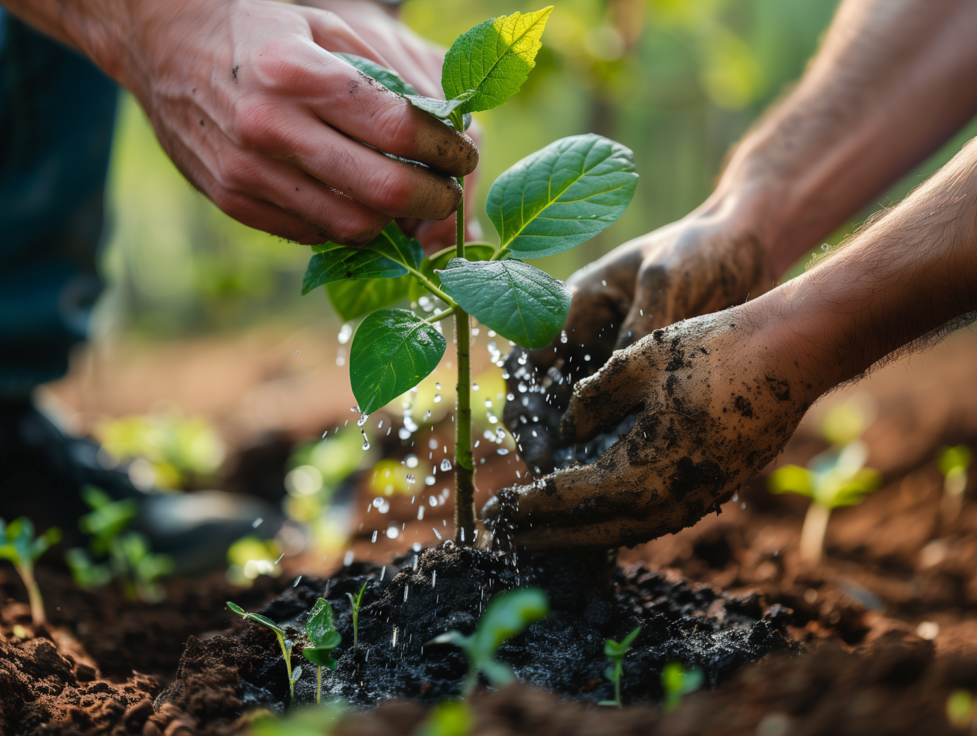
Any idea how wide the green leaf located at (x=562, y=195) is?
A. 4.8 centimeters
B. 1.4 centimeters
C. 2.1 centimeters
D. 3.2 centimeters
A
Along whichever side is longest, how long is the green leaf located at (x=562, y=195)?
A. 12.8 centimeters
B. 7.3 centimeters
B
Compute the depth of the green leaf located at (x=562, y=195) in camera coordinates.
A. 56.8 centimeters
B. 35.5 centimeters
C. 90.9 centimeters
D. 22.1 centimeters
B
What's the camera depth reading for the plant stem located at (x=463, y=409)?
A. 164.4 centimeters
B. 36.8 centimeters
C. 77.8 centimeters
B
